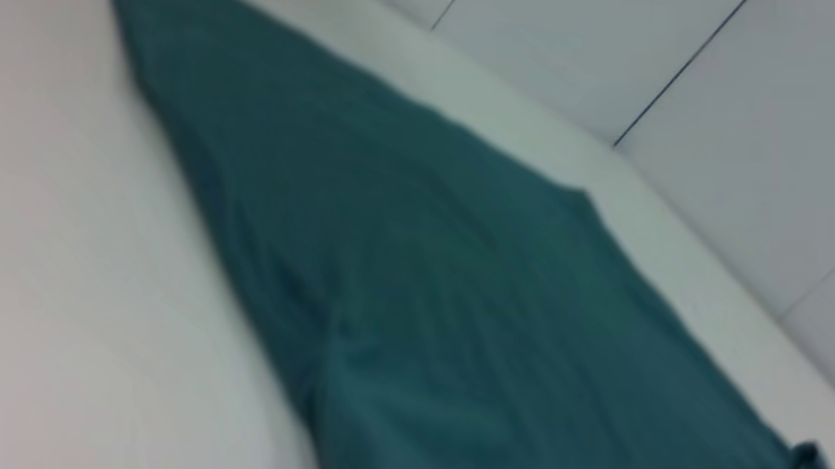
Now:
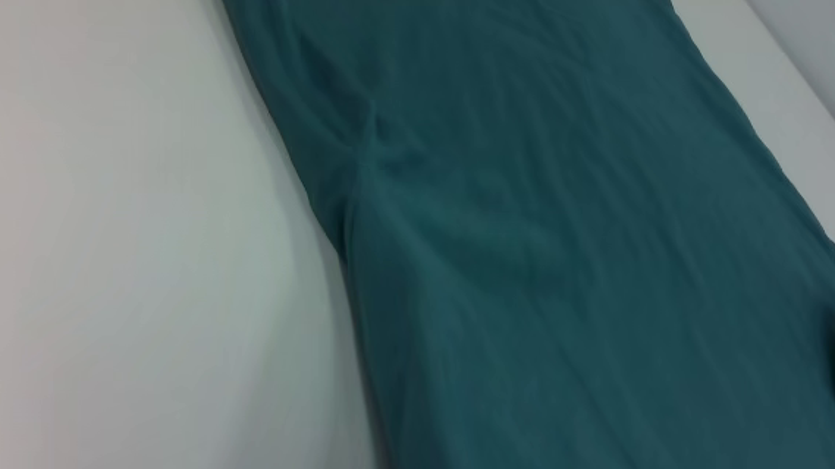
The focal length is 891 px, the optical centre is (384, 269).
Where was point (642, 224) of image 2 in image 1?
[582, 409]
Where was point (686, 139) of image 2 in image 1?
[620, 334]
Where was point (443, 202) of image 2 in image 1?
[400, 391]
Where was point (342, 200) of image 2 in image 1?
[312, 390]
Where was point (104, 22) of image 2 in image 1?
[114, 253]
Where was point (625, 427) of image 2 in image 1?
out of view
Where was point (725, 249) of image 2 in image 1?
[662, 431]
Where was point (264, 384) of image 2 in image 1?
out of view
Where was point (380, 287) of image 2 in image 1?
[346, 463]
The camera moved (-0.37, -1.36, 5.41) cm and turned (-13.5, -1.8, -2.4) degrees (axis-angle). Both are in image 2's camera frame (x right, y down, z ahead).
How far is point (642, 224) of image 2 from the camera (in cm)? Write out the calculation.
Match in image 1: (582, 409)
Lens distortion: small
With the camera's turn undone = (582, 409) rotated by (13.5, 1.8, 2.4) degrees = (608, 207)
Shift in x = 608 - 642 = -34 px
Pixels from centre = 608 - 384 = 224 px
Depth = (focal length * move right - pixels from centre * move ahead) / shift = (891 * (-0.37) - 224 * 5.41) / (-34) = (-329.67 - 1211.84) / (-34) = -1541.51 / (-34) = 45.3 cm
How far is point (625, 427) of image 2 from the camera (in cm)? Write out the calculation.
Match in image 1: out of view, so can't triangulate
Depth by eye ≈ 31.9 cm
